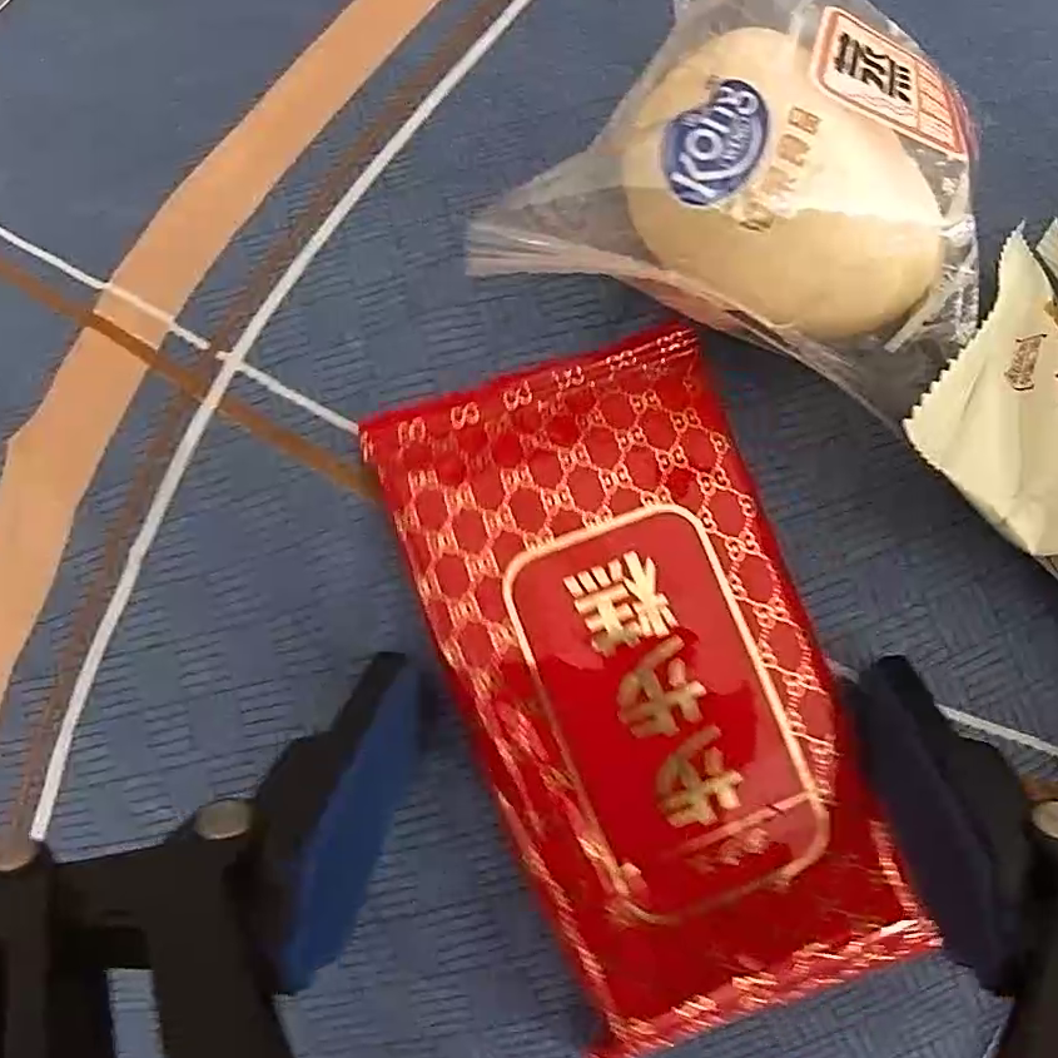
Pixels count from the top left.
- Depth estimate for the red pouch located at (641, 685), please. Use centimeters.
= 9.5
- gripper aperture needed for the red pouch located at (641, 685)? Use centimeters.
= 4.6
